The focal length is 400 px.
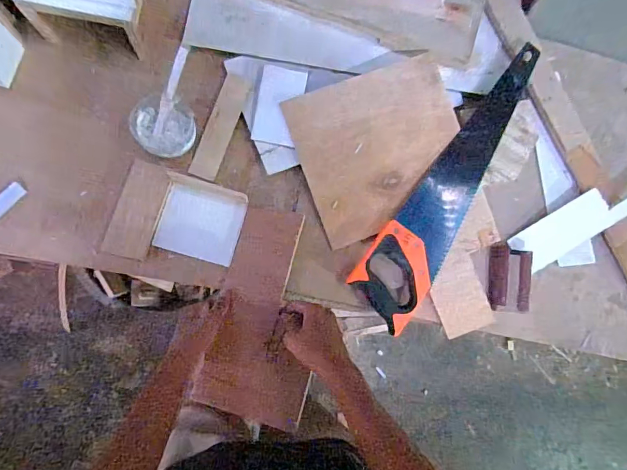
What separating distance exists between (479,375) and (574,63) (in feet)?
1.872

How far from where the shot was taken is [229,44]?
666mm

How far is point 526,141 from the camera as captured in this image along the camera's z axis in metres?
0.689

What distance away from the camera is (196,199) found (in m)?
0.623

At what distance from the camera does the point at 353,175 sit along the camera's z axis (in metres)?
0.644

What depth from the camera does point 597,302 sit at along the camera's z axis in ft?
2.293

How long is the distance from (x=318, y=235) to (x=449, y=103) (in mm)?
303

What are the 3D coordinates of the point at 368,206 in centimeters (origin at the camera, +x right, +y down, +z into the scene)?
(8.7, -4.6, 64.0)

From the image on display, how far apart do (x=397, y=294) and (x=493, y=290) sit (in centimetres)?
15.8

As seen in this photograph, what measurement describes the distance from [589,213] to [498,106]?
24.4cm

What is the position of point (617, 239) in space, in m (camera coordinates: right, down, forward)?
(0.525, 0.008, 0.693)

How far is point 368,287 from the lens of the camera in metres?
0.624

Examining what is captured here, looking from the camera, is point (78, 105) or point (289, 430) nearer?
point (289, 430)

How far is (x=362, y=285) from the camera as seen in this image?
2.050 ft

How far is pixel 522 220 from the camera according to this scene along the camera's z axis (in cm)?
68.8

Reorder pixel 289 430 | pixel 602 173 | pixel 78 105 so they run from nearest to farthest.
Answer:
1. pixel 289 430
2. pixel 78 105
3. pixel 602 173

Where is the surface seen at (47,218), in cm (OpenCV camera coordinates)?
(-39.4, -2.5, 59.4)

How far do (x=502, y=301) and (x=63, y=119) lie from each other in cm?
75.4

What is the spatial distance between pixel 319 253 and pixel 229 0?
446mm

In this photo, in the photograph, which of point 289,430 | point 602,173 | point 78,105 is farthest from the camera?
point 602,173

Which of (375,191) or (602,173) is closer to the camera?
(375,191)

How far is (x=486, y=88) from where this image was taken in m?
0.678

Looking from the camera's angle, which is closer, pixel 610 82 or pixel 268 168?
pixel 268 168
